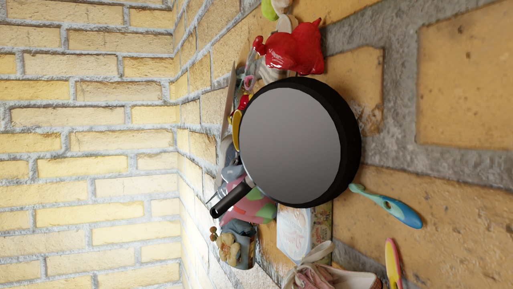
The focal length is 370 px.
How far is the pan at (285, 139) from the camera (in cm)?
60.7
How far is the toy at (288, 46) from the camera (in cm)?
60.2
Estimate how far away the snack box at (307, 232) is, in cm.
66.5
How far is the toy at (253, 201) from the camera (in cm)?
80.1
